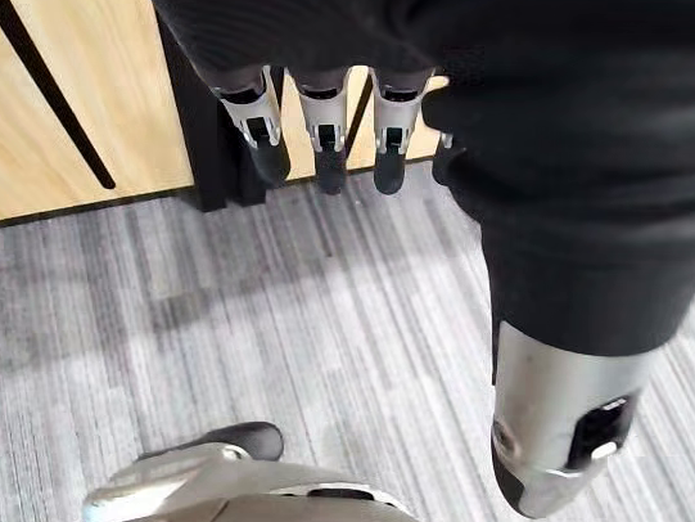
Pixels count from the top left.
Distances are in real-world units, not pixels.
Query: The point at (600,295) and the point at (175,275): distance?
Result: 61.6 cm.
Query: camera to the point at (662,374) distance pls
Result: 68.6 cm.
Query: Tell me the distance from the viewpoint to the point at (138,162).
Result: 53.9 cm.
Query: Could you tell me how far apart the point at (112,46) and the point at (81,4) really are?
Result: 4.1 cm.
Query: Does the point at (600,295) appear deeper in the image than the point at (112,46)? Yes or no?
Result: No.
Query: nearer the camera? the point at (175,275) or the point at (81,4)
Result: The point at (81,4).
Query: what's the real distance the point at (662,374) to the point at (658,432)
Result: 10.7 cm.
